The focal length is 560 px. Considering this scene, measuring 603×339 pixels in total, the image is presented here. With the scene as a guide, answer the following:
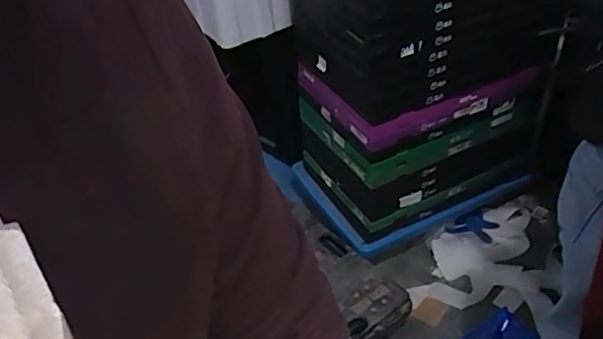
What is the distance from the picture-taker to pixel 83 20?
0.586 feet

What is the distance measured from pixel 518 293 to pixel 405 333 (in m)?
0.347

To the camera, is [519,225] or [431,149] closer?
[431,149]

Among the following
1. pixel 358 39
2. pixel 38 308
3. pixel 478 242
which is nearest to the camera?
pixel 38 308

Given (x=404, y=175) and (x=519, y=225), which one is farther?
(x=519, y=225)

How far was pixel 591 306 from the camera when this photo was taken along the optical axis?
863 mm

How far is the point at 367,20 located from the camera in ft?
3.965

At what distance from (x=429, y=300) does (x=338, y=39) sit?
813mm

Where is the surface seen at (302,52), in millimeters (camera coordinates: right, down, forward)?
(3, -333, 1609)

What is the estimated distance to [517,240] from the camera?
1821 millimetres

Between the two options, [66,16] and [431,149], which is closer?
[66,16]

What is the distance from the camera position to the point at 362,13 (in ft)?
3.984

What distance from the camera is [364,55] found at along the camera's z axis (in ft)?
4.195

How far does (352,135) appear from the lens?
149.6 centimetres

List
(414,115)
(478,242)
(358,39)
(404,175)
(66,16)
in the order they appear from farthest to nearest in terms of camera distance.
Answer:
(478,242)
(404,175)
(414,115)
(358,39)
(66,16)

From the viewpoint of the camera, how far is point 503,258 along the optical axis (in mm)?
1823

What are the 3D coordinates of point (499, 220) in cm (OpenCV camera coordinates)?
(65.8, 17.0, 187.3)

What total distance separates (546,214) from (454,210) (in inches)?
12.15

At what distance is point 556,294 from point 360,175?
640 millimetres

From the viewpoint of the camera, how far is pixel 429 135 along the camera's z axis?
1.497 meters

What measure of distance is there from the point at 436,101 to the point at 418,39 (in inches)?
7.75

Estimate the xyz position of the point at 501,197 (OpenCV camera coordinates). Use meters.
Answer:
(0.671, 0.094, 1.888)

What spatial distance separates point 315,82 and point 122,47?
142.4 centimetres
